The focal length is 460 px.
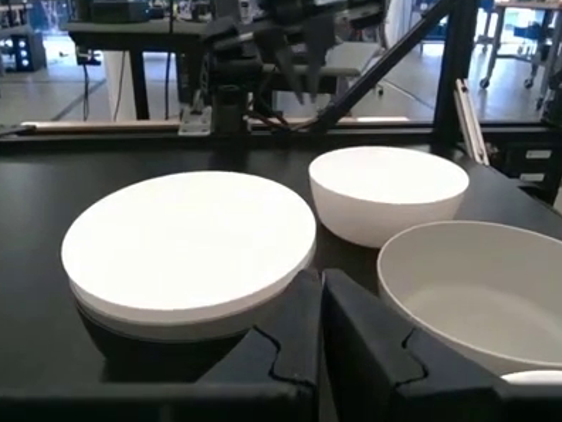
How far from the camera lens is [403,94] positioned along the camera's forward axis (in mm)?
3605

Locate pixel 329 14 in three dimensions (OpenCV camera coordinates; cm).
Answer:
(4.8, -19.3, 45.3)

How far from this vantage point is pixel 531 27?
4.459 meters

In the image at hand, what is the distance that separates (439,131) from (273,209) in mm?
540

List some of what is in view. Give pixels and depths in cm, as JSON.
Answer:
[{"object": "bowls", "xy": [446, 293], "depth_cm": 36.9}]

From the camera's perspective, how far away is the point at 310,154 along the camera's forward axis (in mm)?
700

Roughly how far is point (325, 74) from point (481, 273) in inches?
31.94

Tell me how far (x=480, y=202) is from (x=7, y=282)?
19.74 inches

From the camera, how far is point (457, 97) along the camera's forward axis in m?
0.733

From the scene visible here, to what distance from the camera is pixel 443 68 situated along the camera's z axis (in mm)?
744

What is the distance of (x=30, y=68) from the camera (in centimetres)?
526.6

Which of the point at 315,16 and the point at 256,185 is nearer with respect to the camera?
the point at 256,185

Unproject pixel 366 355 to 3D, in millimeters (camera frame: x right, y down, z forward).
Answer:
(13, 22, 69)

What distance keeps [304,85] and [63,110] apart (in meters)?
4.355

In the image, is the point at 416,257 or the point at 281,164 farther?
the point at 281,164

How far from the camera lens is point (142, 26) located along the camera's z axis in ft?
3.961

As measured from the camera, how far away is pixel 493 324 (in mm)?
342

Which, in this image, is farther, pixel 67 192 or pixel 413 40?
pixel 413 40
